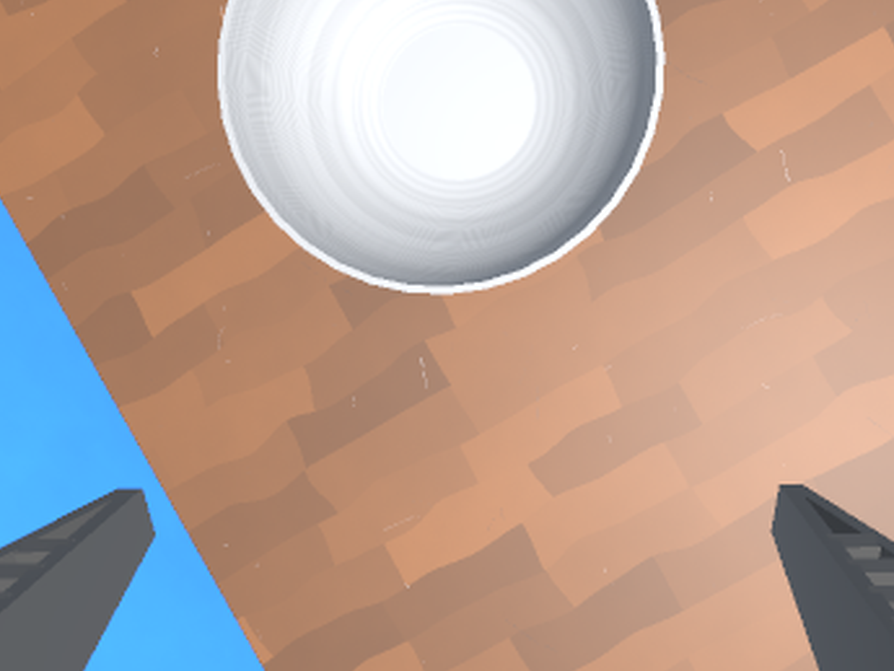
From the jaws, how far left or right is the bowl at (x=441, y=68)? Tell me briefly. Maybe 31 mm left.
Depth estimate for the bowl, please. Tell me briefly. It's roughly 321 mm from the lens.
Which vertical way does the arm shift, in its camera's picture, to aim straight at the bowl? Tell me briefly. Up, in the camera frame.
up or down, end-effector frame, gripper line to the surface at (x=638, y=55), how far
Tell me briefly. Shift 51 mm up to line up.
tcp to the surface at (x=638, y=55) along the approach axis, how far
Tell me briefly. Around 214 mm to go.
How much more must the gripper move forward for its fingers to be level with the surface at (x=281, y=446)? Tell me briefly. Estimated 194 mm.
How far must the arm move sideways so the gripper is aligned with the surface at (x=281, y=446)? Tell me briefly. 111 mm left or so.
